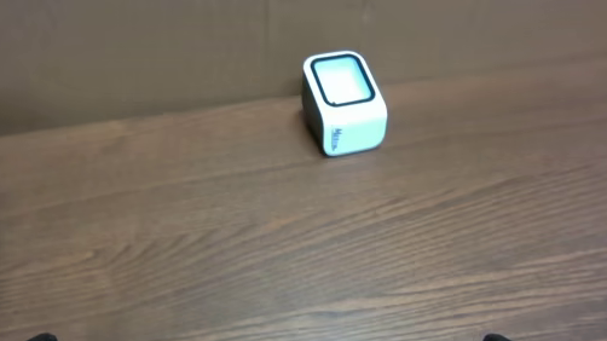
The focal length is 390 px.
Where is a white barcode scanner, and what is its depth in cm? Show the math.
Location: (345, 107)
Opposite edges: (333, 52), (354, 152)
Span in the image = √((354 − 333)² + (152 − 52)²) = 102 px
Physical span ≈ 13.8 cm
Depth = focal length × physical span / span in the image = 390 × 13.8 / 102 = 52.8 cm
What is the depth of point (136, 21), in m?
0.513
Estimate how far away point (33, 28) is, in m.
0.496
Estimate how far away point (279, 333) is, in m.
0.368
